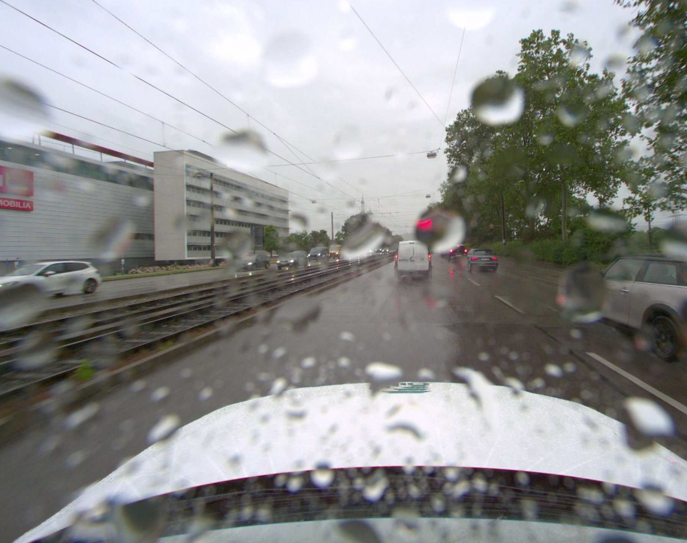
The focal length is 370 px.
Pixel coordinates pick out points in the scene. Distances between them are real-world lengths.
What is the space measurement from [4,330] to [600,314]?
13.8 meters

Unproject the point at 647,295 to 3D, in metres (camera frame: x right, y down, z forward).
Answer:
(4.37, 0.35, 4.71)

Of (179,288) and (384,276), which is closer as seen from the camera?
(384,276)

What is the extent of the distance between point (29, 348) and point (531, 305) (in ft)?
35.0

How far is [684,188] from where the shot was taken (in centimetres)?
1200

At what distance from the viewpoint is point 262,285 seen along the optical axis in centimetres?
1857

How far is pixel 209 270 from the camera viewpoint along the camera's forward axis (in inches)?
1742

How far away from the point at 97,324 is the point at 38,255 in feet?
272

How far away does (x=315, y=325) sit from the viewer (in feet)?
24.4

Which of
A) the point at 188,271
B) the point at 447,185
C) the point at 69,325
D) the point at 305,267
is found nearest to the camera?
the point at 69,325

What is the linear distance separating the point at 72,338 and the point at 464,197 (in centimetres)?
5426

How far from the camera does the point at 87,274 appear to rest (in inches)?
751

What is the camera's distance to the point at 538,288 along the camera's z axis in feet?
41.4

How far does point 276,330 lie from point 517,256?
31.7 meters

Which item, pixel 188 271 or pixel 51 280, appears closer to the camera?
pixel 51 280

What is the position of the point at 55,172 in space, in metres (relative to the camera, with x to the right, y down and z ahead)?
(-55.10, -19.44, 79.10)

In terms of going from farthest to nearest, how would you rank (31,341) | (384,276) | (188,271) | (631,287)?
1. (188,271)
2. (384,276)
3. (31,341)
4. (631,287)

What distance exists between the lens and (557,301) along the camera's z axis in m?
9.50

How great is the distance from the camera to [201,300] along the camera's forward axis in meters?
14.0

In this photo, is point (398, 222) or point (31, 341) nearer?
point (31, 341)

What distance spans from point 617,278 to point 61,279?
20.7 meters

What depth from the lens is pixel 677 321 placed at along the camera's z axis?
13.4 feet

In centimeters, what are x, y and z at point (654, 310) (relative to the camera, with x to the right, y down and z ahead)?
(431, 54, 456)
